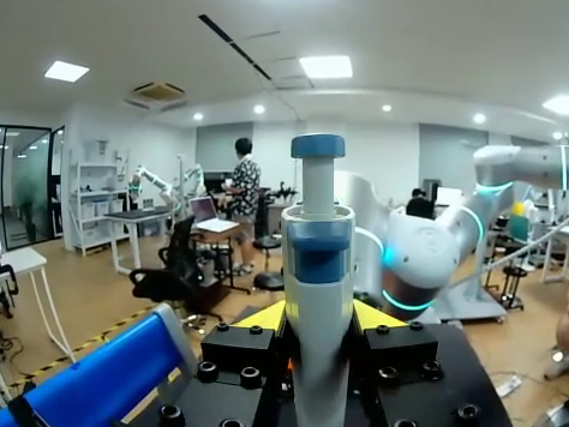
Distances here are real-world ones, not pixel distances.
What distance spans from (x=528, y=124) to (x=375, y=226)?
5.317m

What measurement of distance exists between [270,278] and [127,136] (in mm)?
4237

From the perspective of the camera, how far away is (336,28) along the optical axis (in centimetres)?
189.3

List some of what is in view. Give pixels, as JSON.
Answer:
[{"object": "pipette", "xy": [317, 256]}]

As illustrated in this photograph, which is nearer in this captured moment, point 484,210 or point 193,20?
point 484,210

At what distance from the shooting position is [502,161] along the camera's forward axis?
408 millimetres

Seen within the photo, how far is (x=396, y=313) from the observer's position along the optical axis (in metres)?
0.319

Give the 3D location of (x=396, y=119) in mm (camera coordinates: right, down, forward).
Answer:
(2272, -1957, 4633)

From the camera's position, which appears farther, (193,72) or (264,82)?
(264,82)

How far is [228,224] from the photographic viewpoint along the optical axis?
7.433 feet

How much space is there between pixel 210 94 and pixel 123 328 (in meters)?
3.659

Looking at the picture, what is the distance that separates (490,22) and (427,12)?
1.904ft

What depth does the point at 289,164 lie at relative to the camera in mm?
5524

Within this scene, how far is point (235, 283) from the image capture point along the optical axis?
2.796 metres

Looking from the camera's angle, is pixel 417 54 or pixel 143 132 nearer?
pixel 417 54

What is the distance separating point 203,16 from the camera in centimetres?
164.9

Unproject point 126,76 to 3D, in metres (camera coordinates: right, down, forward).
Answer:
(-2.236, -1.823, 2.621)

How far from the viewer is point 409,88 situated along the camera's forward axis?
122.82 inches
